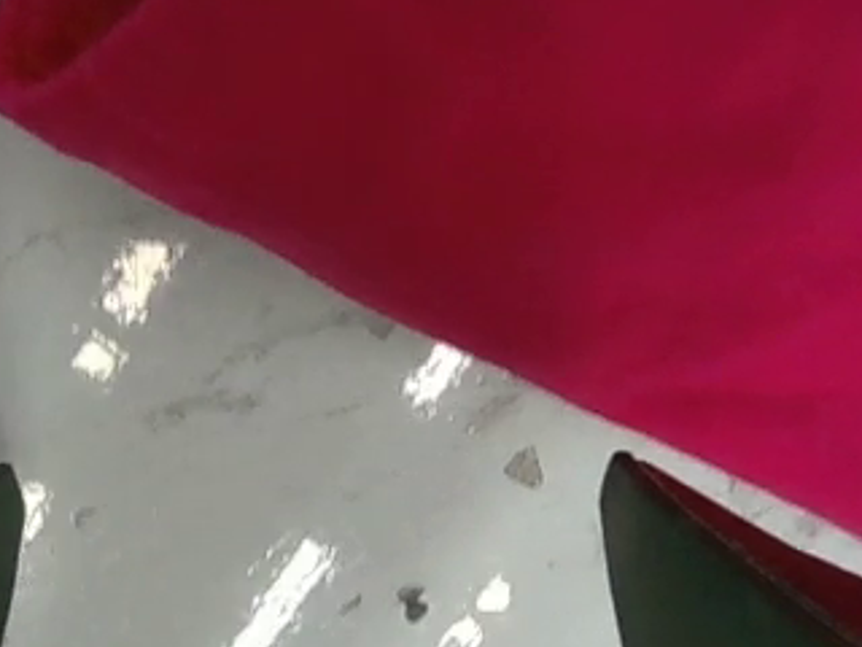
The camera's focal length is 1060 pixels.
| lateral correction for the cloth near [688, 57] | right 0.051 m |
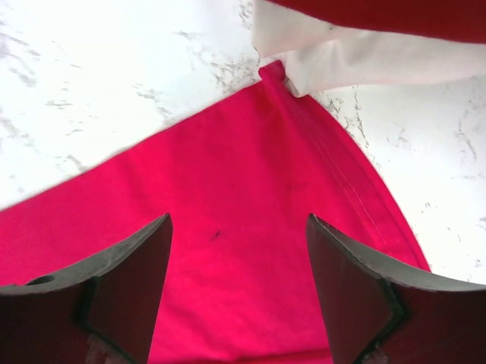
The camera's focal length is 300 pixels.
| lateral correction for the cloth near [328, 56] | right 0.055 m |
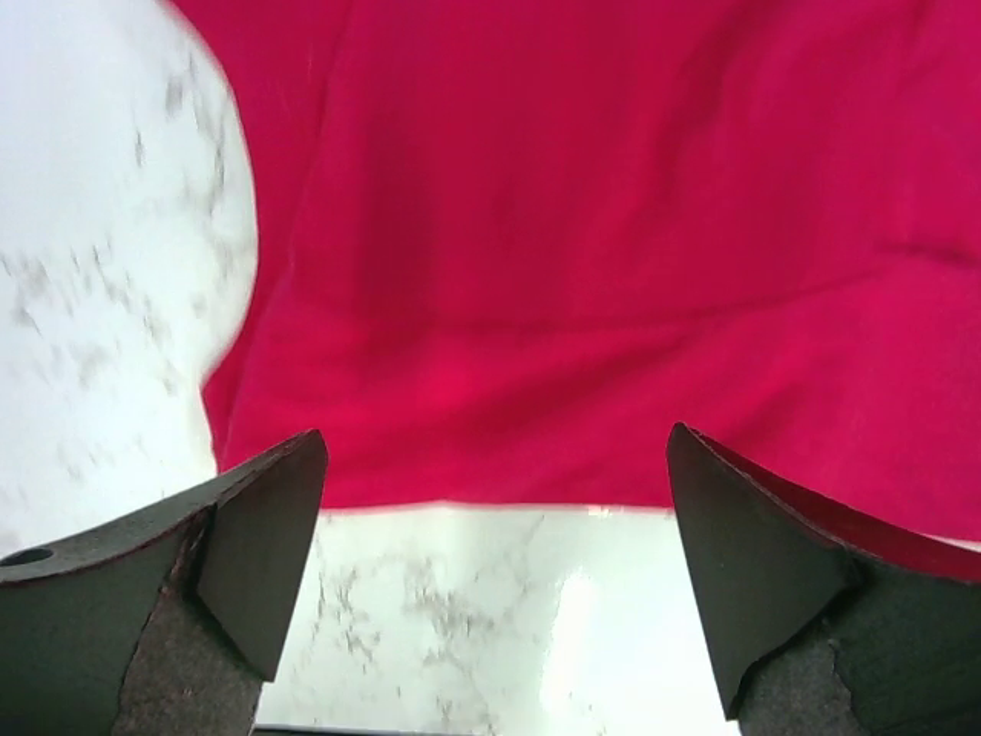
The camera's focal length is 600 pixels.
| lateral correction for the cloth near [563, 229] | right 0.024 m |
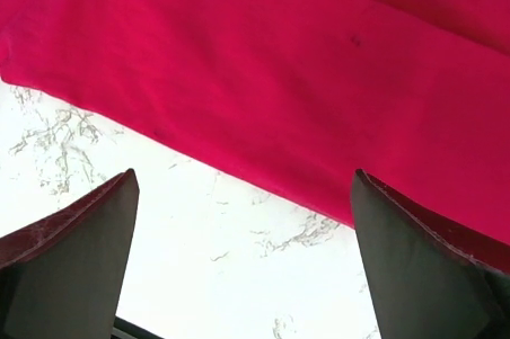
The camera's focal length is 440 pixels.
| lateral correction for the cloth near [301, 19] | right 0.027 m |
